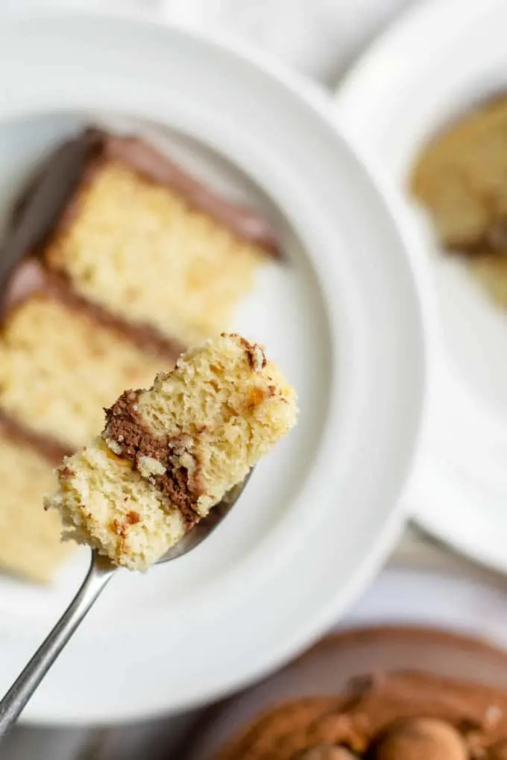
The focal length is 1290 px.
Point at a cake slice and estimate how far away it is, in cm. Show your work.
Position in the image: (142, 236)
Edges: (34, 182), (248, 289)
Apparent size = √((248 − 34)² + (289 − 182)²) = 239 px
Real size ≈ 6.5 cm
Depth = focal length × real size ÷ apparent size = 1290 × 6.5 ÷ 239 = 35.1 cm
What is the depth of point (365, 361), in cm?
34.6
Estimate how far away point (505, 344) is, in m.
0.398
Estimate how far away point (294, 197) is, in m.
0.344
